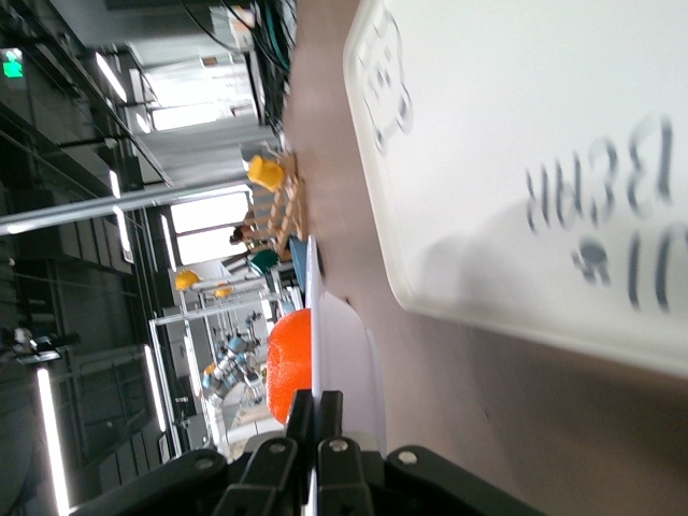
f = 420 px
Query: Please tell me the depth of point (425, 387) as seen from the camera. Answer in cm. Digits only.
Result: 44.8
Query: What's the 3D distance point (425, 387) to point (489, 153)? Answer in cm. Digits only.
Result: 29.0
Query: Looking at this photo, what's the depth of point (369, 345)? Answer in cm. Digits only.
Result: 20.0
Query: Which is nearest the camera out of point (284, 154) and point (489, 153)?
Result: point (489, 153)
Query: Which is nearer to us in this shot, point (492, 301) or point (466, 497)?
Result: point (466, 497)
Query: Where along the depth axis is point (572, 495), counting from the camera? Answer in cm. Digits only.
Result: 23.4
